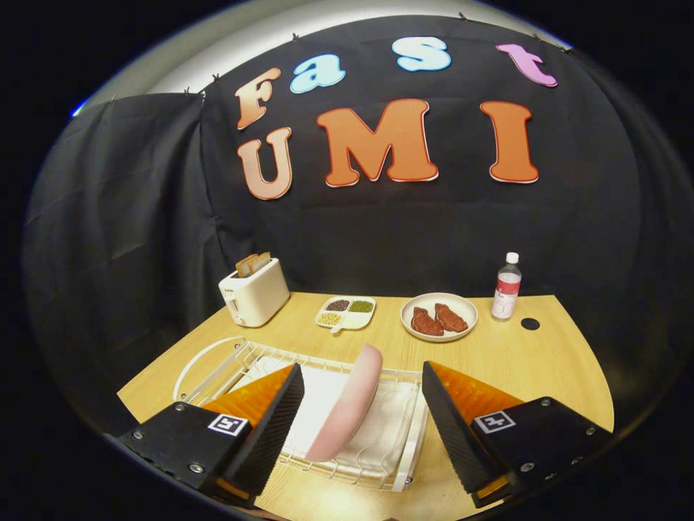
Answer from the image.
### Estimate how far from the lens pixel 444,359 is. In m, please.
0.417 m

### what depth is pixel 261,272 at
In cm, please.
65.9 cm

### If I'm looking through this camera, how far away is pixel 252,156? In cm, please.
80.2 cm

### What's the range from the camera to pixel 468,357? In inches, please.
15.8 in

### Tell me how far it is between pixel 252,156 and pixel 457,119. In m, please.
0.741 m

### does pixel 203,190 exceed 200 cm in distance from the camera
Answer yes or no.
no

